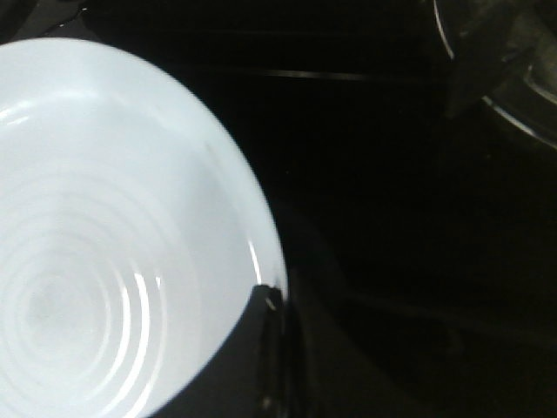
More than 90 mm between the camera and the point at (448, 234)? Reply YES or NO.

YES

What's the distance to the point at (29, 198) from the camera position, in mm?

140

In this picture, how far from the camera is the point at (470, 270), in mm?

156

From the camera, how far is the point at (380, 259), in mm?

166

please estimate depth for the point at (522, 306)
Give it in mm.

148

